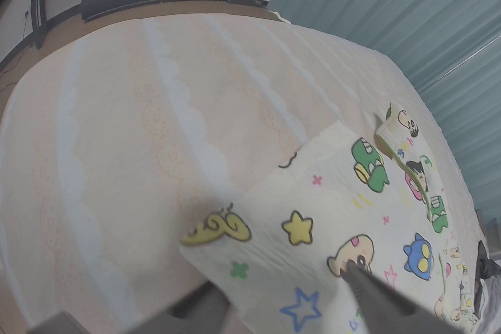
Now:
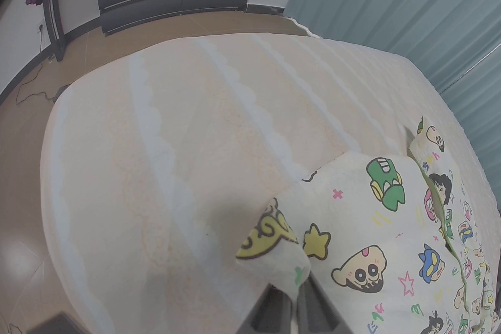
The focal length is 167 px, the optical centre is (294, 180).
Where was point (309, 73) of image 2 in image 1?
[259, 51]
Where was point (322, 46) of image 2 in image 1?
[286, 29]
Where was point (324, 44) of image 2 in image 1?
[290, 28]
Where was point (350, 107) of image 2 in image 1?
[303, 87]
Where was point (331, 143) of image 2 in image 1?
[265, 123]
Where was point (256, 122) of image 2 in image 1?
[172, 98]
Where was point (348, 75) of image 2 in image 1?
[309, 57]
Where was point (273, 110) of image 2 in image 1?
[198, 85]
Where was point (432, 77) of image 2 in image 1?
[412, 75]
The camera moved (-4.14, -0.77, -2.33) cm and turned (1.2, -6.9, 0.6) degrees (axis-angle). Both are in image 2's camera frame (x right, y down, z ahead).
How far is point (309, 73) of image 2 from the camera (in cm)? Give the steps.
In image 1: (259, 51)
Lens distortion: too large to triangulate
Depth: about 18.9 cm
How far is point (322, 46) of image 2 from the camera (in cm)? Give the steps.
In image 1: (286, 29)
Lens distortion: too large to triangulate
Depth: about 25.7 cm
